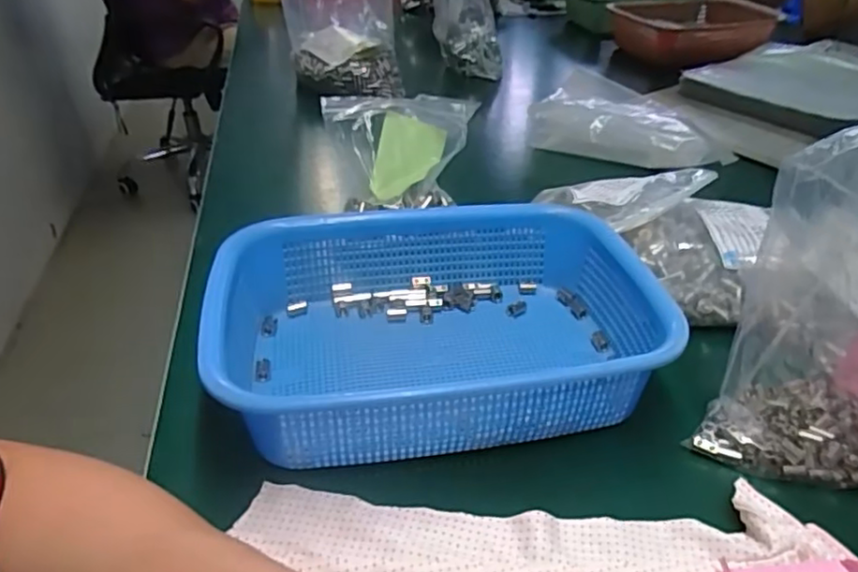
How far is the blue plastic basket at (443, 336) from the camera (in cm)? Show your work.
Opposite edges: (198, 360), (688, 323)
True size ≈ 33.2 cm
Apparent size = √((688 − 198)² + (360 − 323)²) = 491 px
Focal length ≈ 630 px
Depth = focal length × true size / apparent size = 630 × 33.2 / 491 = 42.6 cm
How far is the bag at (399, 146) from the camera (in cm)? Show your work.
Opposite edges: (322, 107), (478, 107)
True size ≈ 15.3 cm
Apparent size = 478 − 322 = 156 px
Depth = focal length × true size / apparent size = 630 × 15.3 / 156 = 61.8 cm
